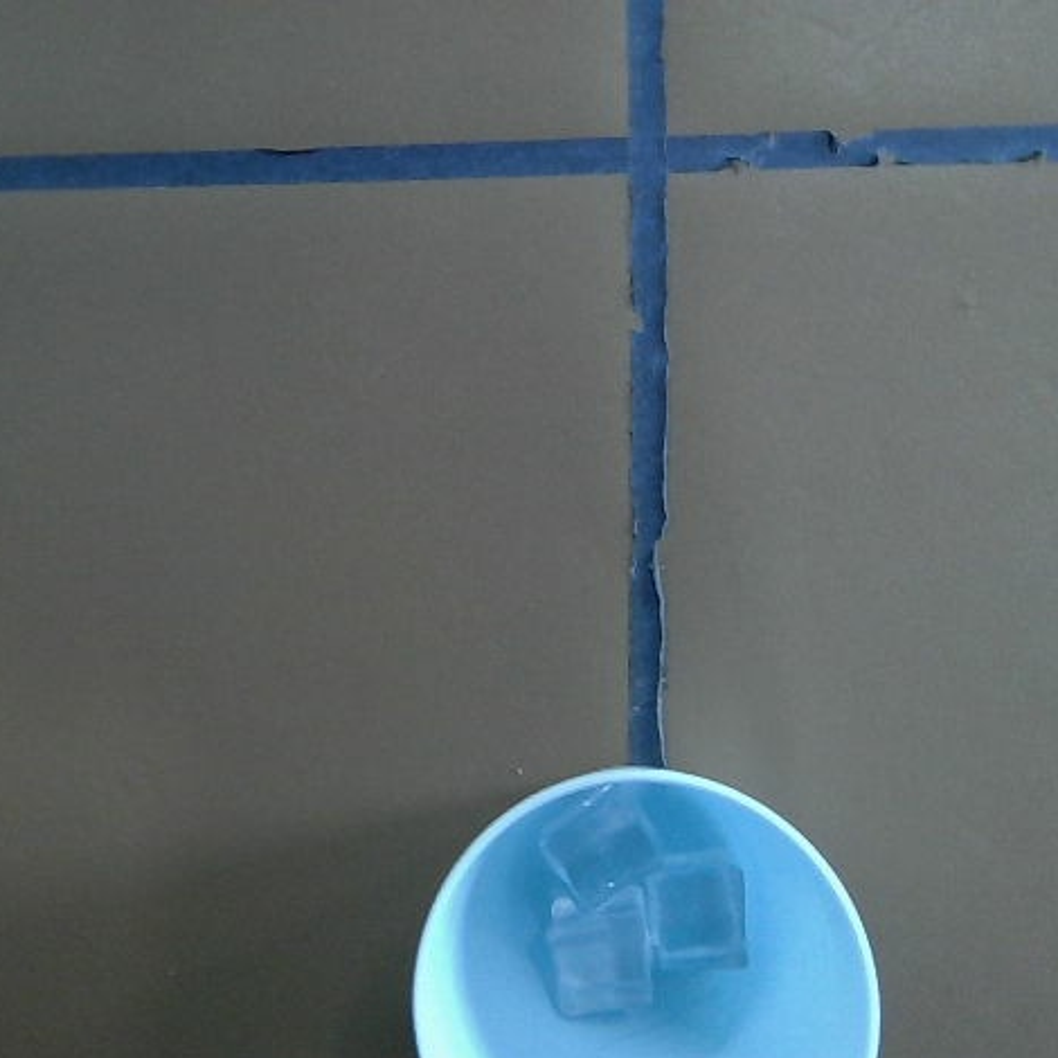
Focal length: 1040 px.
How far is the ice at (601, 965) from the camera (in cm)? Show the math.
Actual size ≈ 2.3 cm
Opposite edges: (594, 910), (608, 1012)
Size in the image = √((608 - 594)² + (1012 - 910)²) = 103 px
Distance = focal length · actual size / size in the image = 1040 · 2.3 / 103 = 23.2 cm
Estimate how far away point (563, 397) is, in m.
0.268
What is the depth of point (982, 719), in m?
0.253
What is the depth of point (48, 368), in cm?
27.9
